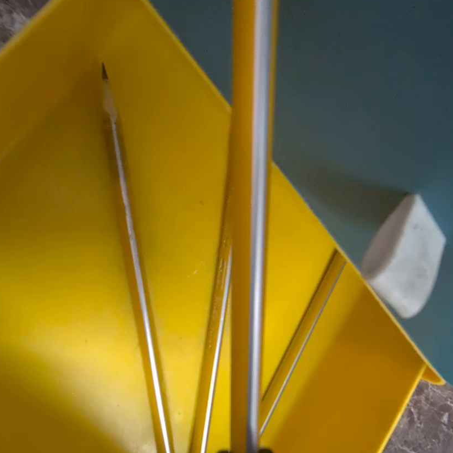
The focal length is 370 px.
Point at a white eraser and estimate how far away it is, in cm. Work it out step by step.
Position in the image: (405, 253)
Endpoints: (383, 300), (430, 214)
Apparent size = sqrt((430 - 383)**2 + (300 - 214)**2) = 98 px
Physical size ~ 2.1 cm
Depth = focal length * physical size / apparent size = 370 * 2.1 / 98 = 7.9 cm
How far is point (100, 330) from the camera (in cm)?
15.9
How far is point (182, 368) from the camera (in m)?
0.18
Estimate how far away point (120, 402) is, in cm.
16.5
